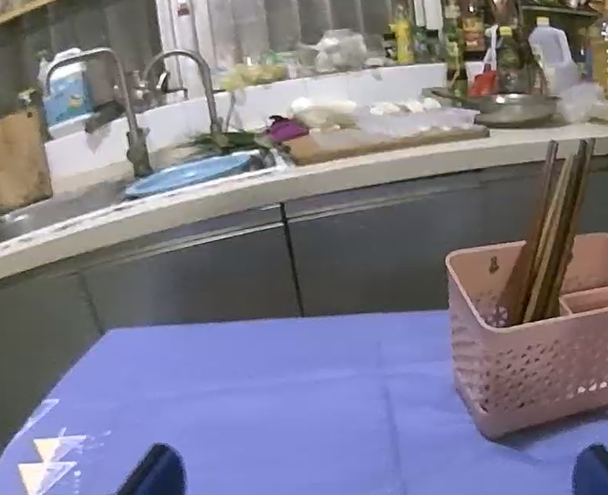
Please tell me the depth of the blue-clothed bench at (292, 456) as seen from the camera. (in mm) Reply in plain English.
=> It's 359 mm away.
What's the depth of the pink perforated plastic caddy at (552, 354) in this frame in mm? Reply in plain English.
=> Estimated at 307 mm.
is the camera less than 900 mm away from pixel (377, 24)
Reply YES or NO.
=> NO
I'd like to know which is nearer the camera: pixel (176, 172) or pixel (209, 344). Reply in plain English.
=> Pixel (209, 344) is the nearer one.
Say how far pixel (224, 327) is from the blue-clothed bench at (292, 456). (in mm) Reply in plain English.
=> Approximately 250 mm.
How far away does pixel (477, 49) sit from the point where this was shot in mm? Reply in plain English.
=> I'd estimate 1319 mm.
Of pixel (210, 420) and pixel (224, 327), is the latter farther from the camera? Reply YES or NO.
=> YES
